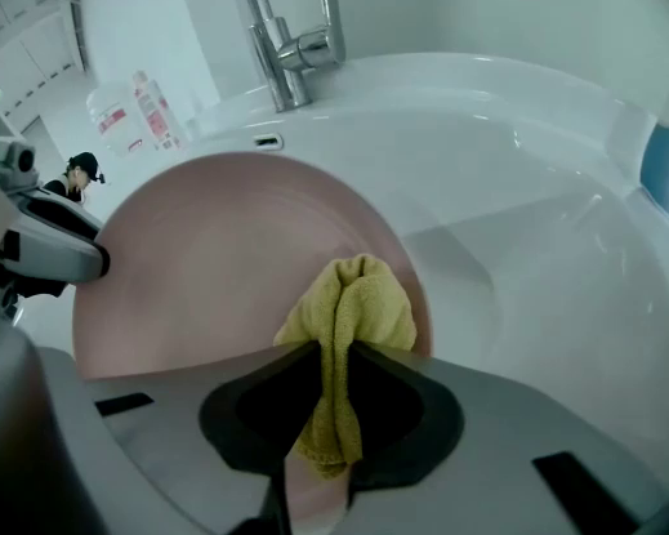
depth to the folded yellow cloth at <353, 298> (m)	0.108
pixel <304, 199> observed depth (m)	0.133
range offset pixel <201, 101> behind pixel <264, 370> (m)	0.255
